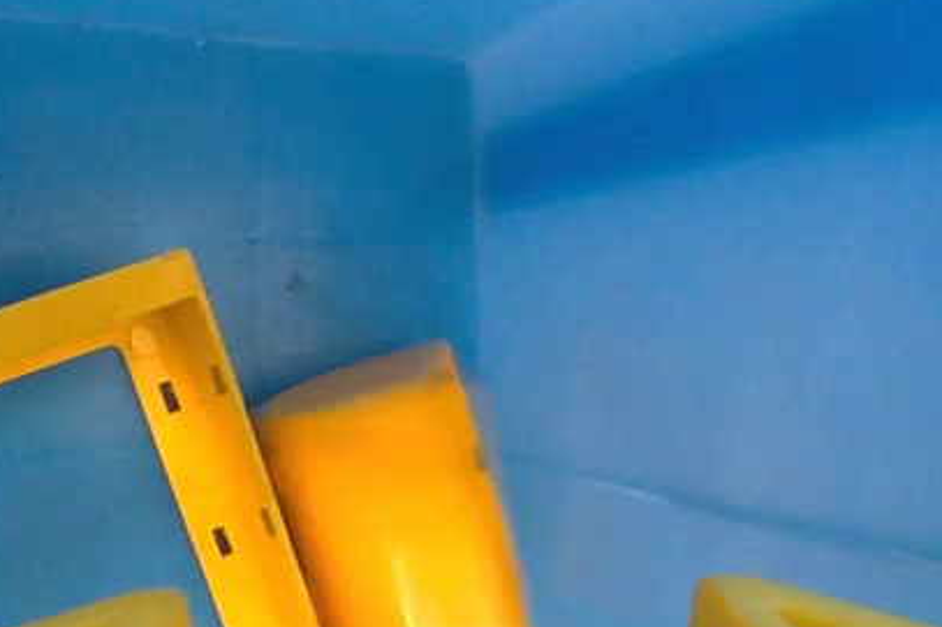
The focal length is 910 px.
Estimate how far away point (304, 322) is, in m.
0.153
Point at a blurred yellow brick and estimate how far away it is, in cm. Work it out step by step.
Position in the image: (394, 526)
Edge pixels: (307, 573), (505, 509)
Span in pixels = √((505 - 307)² + (573 - 509)²) = 208 px
True span ≈ 3.1 cm
Depth = focal length × true span / span in pixels = 910 × 3.1 / 208 = 13.6 cm
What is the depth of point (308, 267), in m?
0.154
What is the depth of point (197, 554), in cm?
14.2
